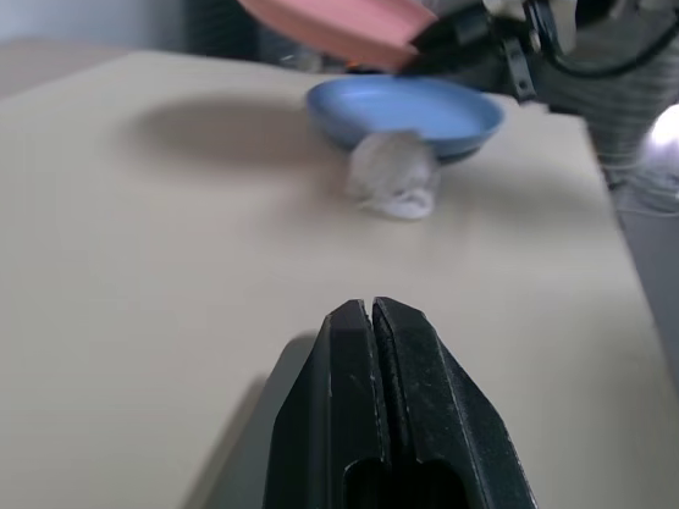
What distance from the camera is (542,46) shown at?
308 millimetres

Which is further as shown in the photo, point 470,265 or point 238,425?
point 470,265

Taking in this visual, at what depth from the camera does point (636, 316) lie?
0.271 m

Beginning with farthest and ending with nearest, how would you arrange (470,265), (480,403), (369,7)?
(369,7)
(470,265)
(480,403)

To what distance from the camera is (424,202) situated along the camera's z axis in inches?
13.06

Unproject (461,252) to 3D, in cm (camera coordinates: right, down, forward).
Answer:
(7.7, -0.1, 30.9)

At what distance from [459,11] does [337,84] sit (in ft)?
0.612

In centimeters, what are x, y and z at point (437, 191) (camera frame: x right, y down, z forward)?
(7.5, -4.9, 37.5)

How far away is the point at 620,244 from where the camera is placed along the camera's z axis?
332 millimetres

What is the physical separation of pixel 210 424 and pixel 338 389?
0.146 metres

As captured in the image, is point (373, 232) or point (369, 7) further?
point (369, 7)

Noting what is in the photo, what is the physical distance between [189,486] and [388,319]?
131 mm

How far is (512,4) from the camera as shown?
29.8cm

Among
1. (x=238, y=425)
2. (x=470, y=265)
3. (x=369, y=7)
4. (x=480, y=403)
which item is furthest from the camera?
(x=369, y=7)

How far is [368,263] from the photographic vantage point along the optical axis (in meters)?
0.292

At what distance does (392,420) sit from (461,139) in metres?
0.355

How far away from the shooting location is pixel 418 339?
0.246ft

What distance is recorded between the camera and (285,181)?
373mm

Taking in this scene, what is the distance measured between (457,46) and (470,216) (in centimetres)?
11.4

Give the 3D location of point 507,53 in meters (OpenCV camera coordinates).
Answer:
(0.108, -0.130, 0.317)

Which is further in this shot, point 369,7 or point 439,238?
point 369,7

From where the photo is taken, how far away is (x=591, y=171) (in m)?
0.435
